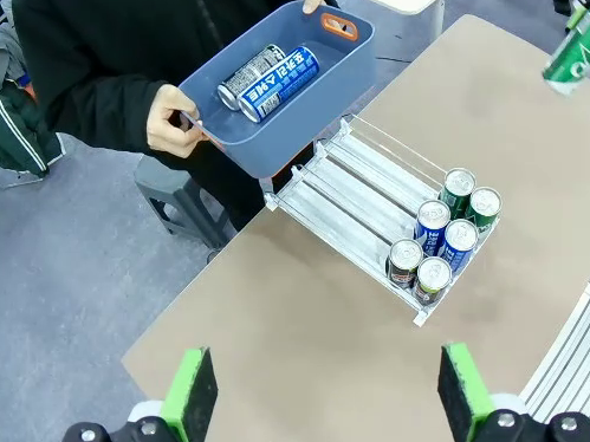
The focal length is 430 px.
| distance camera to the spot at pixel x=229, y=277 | 31.6 inches |
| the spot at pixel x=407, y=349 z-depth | 27.0 inches |
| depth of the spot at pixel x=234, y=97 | 24.8 inches |
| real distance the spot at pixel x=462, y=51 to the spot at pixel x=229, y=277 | 30.1 inches |
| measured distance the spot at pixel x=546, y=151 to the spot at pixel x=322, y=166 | 19.1 inches |
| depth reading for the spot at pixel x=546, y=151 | 31.0 inches |
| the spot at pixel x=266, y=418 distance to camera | 26.8 inches |
